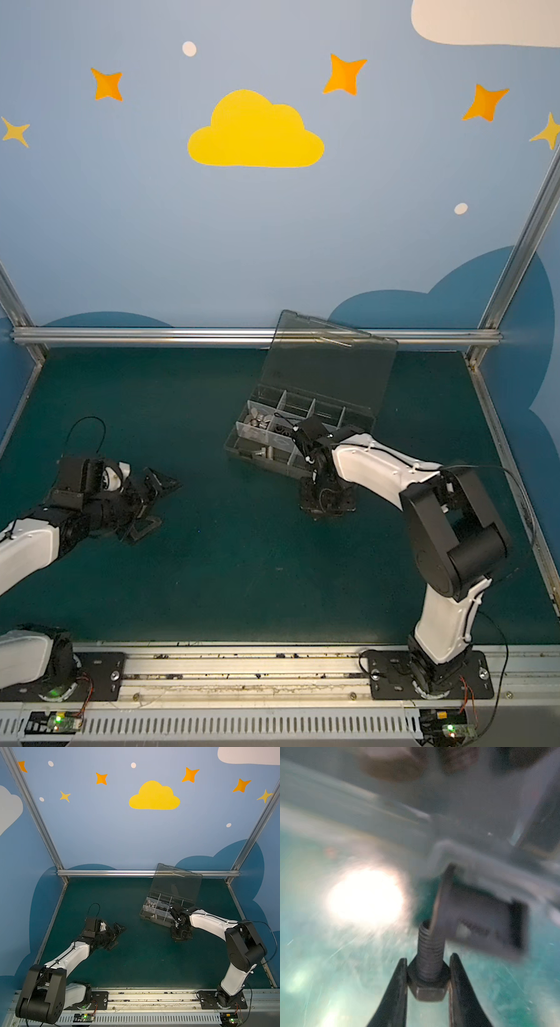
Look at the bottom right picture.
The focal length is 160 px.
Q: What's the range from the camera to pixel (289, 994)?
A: Looking through the camera, pixel (289, 994) is about 146mm away.
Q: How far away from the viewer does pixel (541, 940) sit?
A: The estimated depth of pixel (541, 940) from the camera is 105mm.
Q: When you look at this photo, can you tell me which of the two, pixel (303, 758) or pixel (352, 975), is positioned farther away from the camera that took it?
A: Seen from the camera, of pixel (303, 758) and pixel (352, 975) the further one is pixel (352, 975).
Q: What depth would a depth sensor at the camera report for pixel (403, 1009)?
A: The estimated depth of pixel (403, 1009) from the camera is 73mm.
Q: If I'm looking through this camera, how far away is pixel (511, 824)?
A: From the lens, pixel (511, 824) is about 77mm away.
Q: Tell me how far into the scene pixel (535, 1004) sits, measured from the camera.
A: In camera coordinates, pixel (535, 1004) has a depth of 135mm.
